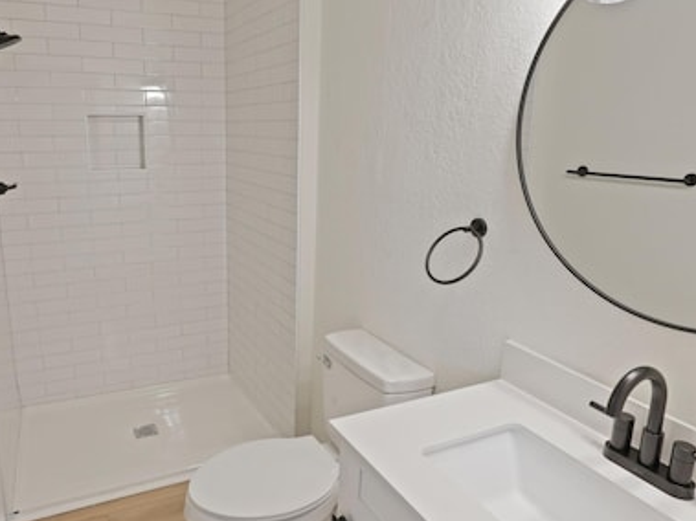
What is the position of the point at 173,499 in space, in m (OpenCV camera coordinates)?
(-0.72, 0.97, 2.06)

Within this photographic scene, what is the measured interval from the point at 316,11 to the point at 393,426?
150 cm

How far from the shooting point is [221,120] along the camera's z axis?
2736mm

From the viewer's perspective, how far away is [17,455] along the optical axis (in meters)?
2.17

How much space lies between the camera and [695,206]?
0.98m

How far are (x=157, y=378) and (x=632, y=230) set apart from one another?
253cm

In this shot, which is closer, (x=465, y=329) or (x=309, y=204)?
(x=465, y=329)

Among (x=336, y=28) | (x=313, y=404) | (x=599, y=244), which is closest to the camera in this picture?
(x=599, y=244)

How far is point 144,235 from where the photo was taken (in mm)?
2669

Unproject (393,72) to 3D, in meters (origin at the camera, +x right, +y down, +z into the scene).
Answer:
(0.13, -0.57, 1.58)

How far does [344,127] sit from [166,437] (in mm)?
1710

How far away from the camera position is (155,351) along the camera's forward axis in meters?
2.82

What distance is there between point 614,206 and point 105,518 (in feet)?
6.58

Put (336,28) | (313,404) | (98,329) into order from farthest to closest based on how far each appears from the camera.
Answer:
(98,329) → (313,404) → (336,28)

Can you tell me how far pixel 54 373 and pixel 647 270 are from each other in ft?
8.67

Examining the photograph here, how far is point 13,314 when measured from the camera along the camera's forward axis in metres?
2.37

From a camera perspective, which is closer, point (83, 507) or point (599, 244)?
point (599, 244)

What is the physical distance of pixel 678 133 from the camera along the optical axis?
99 cm

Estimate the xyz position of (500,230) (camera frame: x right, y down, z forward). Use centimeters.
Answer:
(35, -7, 130)

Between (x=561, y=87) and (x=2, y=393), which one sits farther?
(x=2, y=393)

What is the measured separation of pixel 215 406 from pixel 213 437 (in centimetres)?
29

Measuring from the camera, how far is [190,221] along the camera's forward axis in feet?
9.11

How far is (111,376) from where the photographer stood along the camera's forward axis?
8.91 feet
